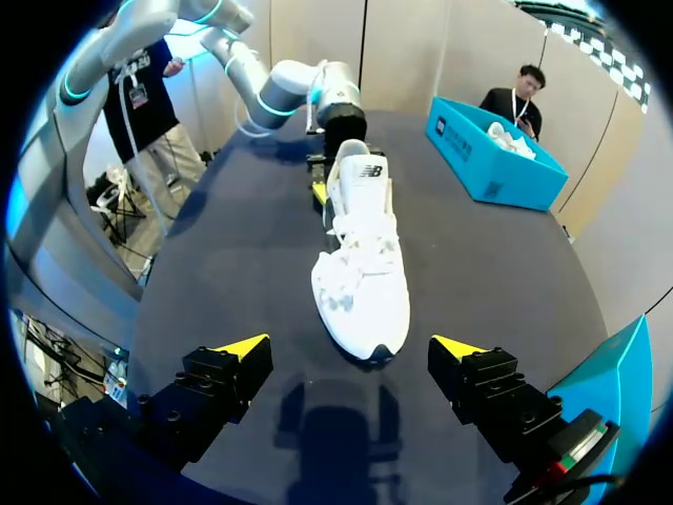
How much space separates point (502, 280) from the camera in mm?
308

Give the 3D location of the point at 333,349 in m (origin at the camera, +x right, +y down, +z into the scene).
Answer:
(-0.021, 0.106, 0.241)

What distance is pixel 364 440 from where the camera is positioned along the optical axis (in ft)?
0.589

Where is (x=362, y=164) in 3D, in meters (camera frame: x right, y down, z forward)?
(0.010, -0.091, 0.201)

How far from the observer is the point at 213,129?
159.1 cm

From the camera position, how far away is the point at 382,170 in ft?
0.684

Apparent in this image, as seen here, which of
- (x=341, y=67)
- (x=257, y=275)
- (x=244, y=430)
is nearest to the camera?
(x=244, y=430)

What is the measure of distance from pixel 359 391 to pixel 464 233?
1.025ft

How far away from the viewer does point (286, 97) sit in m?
0.340

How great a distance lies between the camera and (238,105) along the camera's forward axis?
146.1 centimetres

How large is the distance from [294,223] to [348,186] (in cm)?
16.5

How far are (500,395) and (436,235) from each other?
330 millimetres

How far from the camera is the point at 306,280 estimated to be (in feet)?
0.959

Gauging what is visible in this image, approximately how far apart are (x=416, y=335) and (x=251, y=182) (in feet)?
1.381

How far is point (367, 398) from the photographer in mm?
210

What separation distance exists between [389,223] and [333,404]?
0.207 m

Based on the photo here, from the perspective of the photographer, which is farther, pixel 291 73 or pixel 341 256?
pixel 291 73

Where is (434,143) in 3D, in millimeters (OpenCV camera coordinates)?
(250, -345, 568)

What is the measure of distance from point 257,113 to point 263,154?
0.416 feet

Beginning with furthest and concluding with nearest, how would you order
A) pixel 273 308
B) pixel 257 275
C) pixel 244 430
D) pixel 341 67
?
pixel 341 67 > pixel 257 275 > pixel 273 308 > pixel 244 430

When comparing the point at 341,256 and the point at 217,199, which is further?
the point at 217,199

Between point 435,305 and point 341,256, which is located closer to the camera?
point 341,256

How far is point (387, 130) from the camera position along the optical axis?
60.5cm
